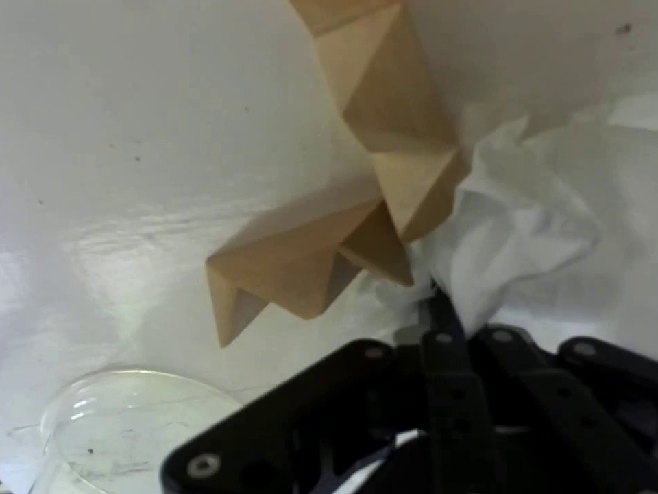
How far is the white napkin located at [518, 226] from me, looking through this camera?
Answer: approx. 0.141 metres
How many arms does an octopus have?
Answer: eight
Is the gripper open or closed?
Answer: The gripper looks closed, pinching the white material.
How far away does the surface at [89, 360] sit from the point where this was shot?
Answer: approx. 0.194 metres
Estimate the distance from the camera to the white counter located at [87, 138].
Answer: approx. 0.147 metres
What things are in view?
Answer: folded brown paper-like shape, white tissue or cloth, clear round container, black gripper
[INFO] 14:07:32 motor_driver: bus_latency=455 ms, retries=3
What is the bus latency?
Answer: The bus latency is 455 ms.
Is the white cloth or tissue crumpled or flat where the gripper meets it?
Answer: crumpled
